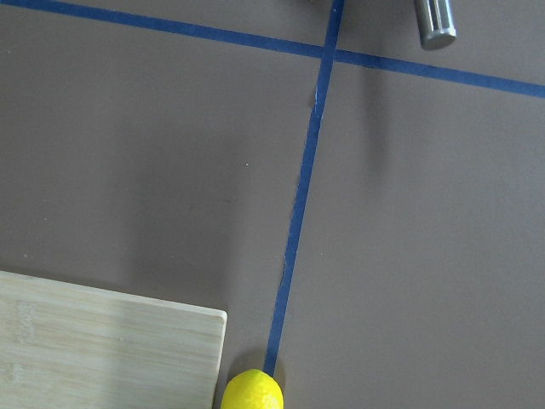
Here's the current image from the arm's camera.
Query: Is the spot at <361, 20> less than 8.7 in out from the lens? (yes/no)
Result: no
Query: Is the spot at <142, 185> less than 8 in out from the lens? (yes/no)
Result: no
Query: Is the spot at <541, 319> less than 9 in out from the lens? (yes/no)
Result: no
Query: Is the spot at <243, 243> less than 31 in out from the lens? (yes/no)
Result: yes
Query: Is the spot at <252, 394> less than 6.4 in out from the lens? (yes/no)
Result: no
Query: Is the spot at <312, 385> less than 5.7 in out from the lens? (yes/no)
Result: no
